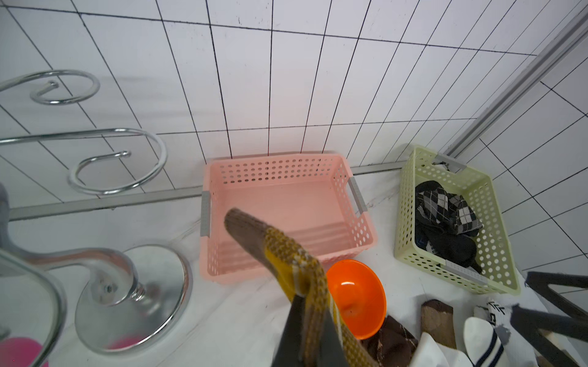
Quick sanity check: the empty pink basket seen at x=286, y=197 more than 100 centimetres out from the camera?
no
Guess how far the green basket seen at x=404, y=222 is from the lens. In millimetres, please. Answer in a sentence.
The camera sees the green basket seen at x=404, y=222 at a depth of 447 millimetres.
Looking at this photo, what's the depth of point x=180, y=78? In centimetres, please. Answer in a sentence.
Looking through the camera, point x=180, y=78 is about 29.8 centimetres away.
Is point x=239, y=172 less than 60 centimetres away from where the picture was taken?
yes
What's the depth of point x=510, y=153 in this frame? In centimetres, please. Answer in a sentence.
Point x=510, y=153 has a depth from the camera of 53.9 centimetres.
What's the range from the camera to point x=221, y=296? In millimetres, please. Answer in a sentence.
The range from the camera to point x=221, y=296 is 347 millimetres.
